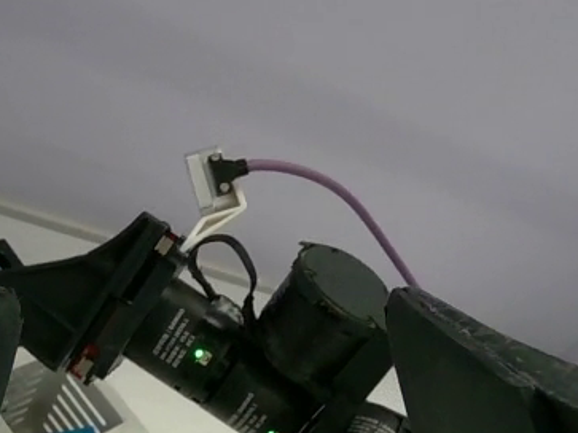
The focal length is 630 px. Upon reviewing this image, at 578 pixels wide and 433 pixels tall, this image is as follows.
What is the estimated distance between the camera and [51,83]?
2.302 ft

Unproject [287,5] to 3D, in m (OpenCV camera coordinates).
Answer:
(-0.003, -0.235, 0.701)

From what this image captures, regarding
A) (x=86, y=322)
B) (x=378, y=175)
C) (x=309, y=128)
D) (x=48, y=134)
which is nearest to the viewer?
(x=86, y=322)

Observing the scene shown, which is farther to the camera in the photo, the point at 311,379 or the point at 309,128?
the point at 309,128

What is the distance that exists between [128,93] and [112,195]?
0.145m

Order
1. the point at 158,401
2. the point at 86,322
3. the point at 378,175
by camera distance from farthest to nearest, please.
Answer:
the point at 378,175 → the point at 158,401 → the point at 86,322

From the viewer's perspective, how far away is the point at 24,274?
0.333 meters

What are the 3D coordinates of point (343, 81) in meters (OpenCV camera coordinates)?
(0.064, -0.162, 0.765)

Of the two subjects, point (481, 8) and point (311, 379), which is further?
point (481, 8)

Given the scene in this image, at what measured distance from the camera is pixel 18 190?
772 millimetres

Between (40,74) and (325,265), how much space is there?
514 mm

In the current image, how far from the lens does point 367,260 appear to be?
36.92 inches

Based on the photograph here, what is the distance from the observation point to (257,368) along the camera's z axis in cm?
33.8

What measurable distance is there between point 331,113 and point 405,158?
12.5cm

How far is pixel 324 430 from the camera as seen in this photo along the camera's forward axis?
32.7 cm

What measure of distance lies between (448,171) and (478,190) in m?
0.061

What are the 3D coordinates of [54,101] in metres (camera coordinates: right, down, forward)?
(-0.277, -0.137, 0.715)

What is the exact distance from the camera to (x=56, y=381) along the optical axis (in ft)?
1.503

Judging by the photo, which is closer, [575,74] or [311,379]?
[311,379]

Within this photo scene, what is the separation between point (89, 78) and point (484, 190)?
55.0 cm

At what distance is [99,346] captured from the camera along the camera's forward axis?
0.326 meters

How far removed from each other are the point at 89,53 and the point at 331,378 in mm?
518

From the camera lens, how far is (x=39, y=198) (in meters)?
0.783
